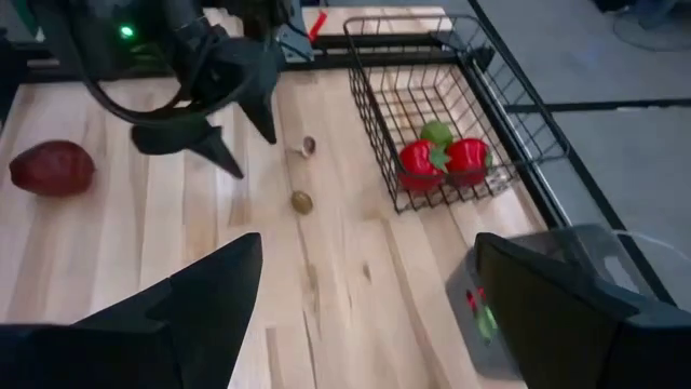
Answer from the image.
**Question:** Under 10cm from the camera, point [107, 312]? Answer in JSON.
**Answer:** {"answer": true}

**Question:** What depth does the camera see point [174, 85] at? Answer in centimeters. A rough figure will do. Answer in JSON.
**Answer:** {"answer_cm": 55}

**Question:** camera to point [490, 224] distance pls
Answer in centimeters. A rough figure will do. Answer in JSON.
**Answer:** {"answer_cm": 49}

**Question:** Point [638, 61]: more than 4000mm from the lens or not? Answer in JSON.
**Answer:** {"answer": false}

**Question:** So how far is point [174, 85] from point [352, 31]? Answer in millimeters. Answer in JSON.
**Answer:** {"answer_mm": 336}

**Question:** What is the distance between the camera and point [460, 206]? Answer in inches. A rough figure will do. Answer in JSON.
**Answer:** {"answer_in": 20}

